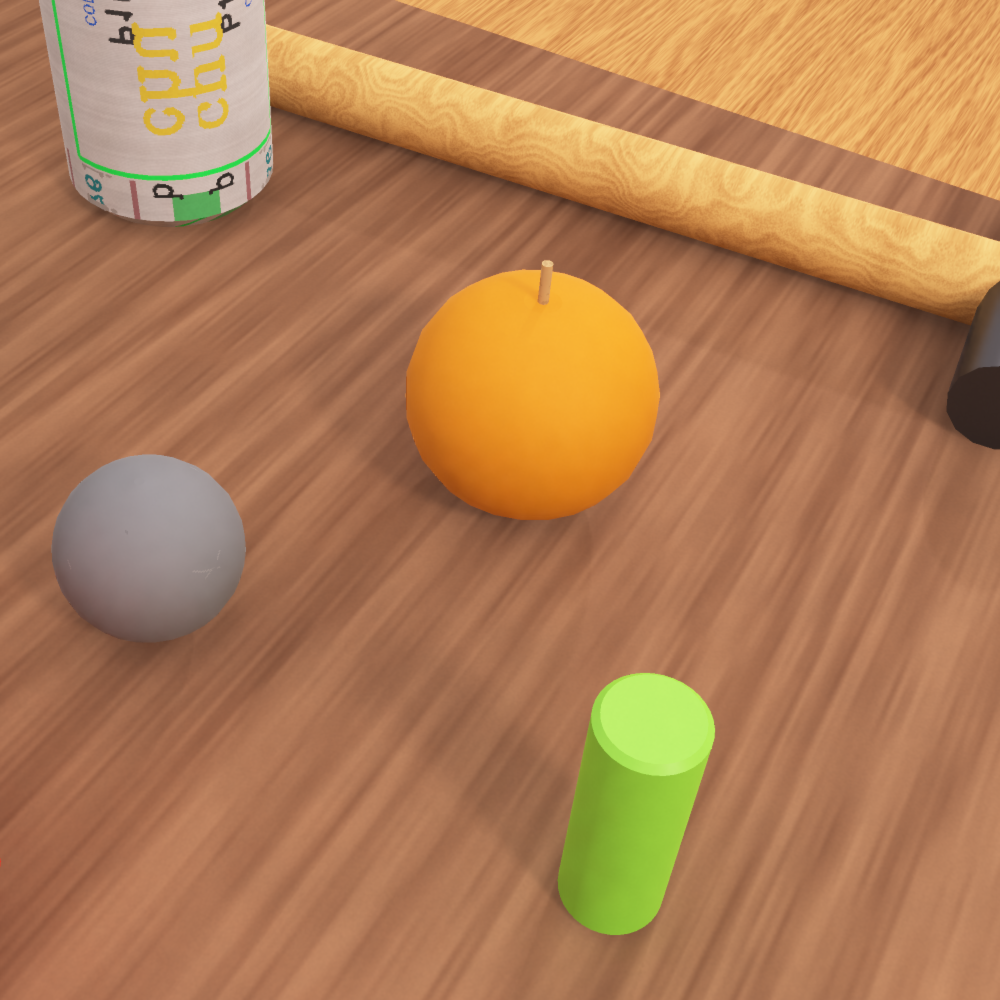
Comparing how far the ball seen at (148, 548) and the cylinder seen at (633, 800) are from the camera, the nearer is the cylinder.
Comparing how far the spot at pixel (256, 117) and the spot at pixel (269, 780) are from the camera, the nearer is the spot at pixel (269, 780).
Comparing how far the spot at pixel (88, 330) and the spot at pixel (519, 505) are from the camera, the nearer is the spot at pixel (519, 505).
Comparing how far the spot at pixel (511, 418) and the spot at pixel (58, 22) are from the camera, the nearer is the spot at pixel (511, 418).
